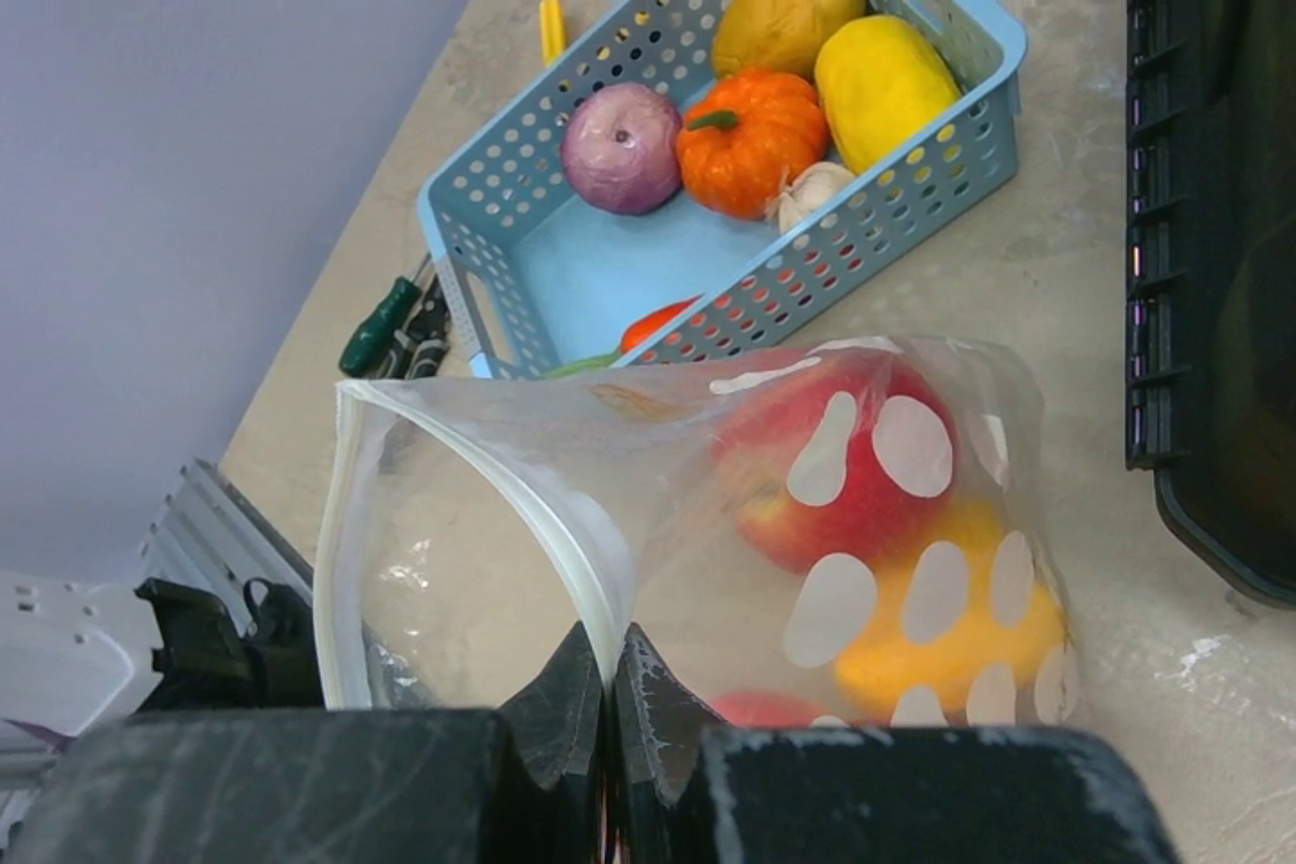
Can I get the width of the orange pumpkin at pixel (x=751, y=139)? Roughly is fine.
8 cm
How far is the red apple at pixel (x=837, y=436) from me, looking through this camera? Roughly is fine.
19 cm
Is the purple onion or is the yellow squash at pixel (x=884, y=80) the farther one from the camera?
The purple onion
